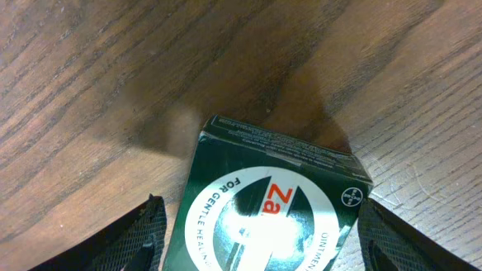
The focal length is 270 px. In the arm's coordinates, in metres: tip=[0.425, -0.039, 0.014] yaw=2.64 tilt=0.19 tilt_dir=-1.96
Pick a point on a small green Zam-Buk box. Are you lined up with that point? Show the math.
Small green Zam-Buk box: pixel (277, 189)
Going straight down, the gripper lands at: (261, 219)
Error right in the image ≈ 0.006 m
Error up in the image ≈ 0.012 m
Image right, in the arm's axes = (cos(yaw), sin(yaw)) = (cos(2.64), sin(2.64)) = (-0.877, 0.481)
Image up, in the arm's axes = (-sin(yaw), cos(yaw)) = (-0.481, -0.877)
Move = error right × image right + error up × image up = 0.006 × (-0.877, 0.481) + 0.012 × (-0.481, -0.877) = (-0.011, -0.008) m
Goal = tip + move = (0.425, -0.039) + (-0.011, -0.008) = (0.414, -0.047) m
Distance to move = √((-0.011)² + (-0.008)²) = 0.014 m
Lined up (within 0.02 m)? 0.014 < 0.02, so yes
